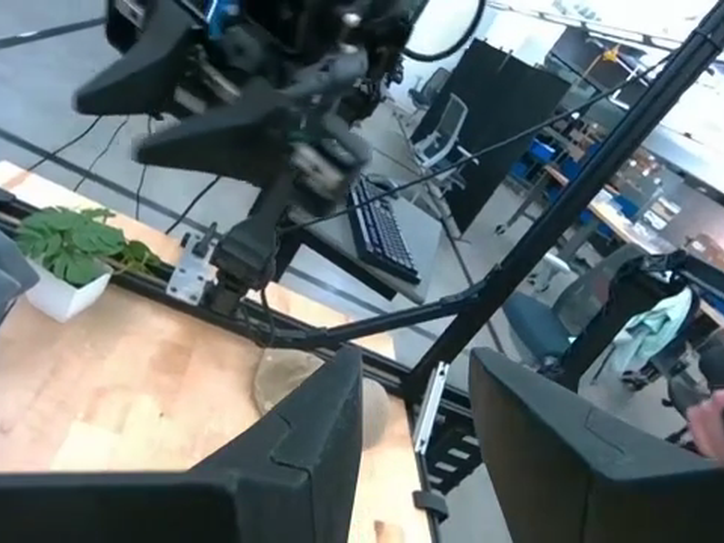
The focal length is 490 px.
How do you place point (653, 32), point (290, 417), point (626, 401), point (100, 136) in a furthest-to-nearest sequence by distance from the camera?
point (653, 32) > point (626, 401) > point (100, 136) > point (290, 417)

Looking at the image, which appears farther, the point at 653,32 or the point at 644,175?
the point at 644,175

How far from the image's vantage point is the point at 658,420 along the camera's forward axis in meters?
3.609

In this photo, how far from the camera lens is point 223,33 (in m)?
0.275

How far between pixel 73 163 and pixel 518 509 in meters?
2.816

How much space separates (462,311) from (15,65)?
325.8 cm

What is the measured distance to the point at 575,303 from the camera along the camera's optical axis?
2828 millimetres

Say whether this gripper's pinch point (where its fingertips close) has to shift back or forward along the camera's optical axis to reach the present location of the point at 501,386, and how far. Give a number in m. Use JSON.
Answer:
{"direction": "back", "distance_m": 0.026}

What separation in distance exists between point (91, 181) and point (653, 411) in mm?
4103

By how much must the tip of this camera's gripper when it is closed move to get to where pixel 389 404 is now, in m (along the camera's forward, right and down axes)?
(0.676, 0.034, 0.195)

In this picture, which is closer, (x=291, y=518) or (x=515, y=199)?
(x=291, y=518)

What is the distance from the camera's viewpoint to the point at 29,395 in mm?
505

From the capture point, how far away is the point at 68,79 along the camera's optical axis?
3070 mm

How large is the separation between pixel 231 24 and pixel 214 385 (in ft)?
1.620

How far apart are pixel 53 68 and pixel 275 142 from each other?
361.3 centimetres

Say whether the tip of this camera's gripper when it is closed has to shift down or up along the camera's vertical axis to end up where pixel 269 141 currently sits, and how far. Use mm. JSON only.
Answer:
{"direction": "up", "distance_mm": 92}

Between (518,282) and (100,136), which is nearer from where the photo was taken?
(518,282)

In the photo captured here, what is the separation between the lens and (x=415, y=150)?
16.924ft

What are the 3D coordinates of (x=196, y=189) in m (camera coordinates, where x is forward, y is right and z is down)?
(2.915, -0.983, -0.488)

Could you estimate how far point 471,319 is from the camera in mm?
784

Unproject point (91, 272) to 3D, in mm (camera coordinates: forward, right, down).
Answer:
(567, -315, 1)

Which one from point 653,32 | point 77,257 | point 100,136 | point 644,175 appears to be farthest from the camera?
point 644,175

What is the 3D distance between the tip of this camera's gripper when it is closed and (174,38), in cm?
23.5

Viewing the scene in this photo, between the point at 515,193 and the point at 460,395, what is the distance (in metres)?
4.953

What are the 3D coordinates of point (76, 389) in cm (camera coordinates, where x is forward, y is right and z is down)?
(54.0, -31.8, 13.2)

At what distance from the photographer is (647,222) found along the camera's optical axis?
4999 mm

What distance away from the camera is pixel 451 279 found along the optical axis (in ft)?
13.294
